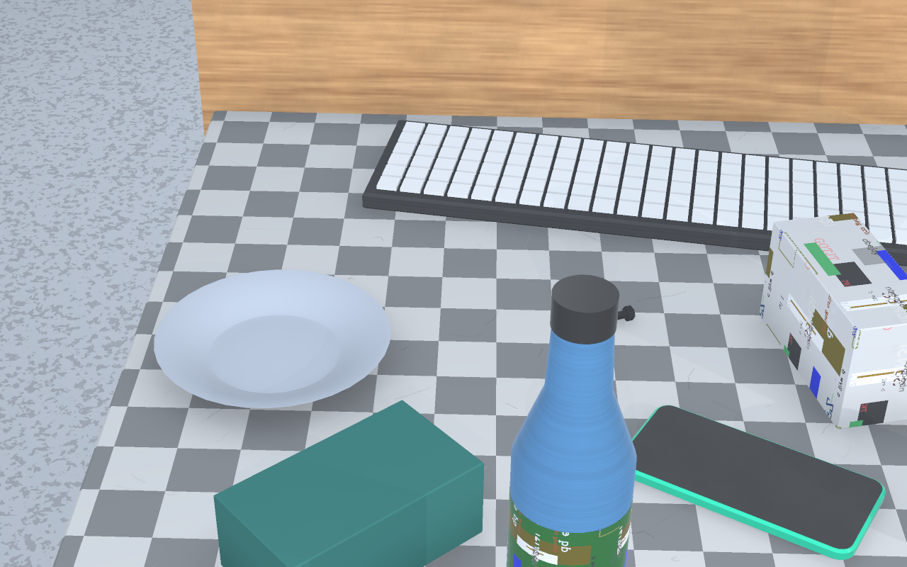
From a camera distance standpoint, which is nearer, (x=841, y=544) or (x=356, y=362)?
(x=841, y=544)

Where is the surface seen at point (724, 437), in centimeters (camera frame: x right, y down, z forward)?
(16.9, 9.6, 90.8)

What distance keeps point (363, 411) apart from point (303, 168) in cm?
32.5

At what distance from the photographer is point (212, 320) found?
100.6cm

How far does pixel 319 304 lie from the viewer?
1.022 meters

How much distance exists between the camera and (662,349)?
39.28 inches

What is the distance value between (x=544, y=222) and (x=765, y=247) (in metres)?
0.169

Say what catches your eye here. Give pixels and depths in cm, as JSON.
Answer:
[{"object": "phone", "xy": [757, 481], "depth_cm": 87.4}]

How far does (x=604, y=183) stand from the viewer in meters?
1.152

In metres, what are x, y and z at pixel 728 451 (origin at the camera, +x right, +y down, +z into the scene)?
(0.169, 0.104, 0.897)

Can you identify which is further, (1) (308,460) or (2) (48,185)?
(2) (48,185)

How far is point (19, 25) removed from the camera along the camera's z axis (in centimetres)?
314.6

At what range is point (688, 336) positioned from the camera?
3.317ft

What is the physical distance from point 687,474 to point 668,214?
290mm

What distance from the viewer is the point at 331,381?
3.106 feet

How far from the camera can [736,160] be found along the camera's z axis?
1.186m

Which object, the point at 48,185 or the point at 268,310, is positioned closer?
the point at 268,310

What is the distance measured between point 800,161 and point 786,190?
0.052 m
